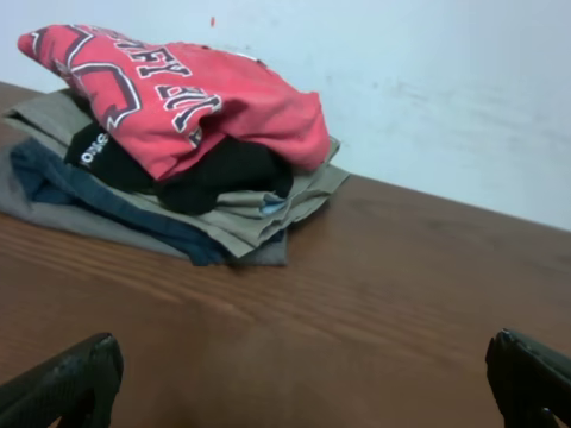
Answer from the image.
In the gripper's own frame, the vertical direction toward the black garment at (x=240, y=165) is down.
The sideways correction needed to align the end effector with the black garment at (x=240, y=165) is 0.059 meters left.
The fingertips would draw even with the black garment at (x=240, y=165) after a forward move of 0.263 meters.
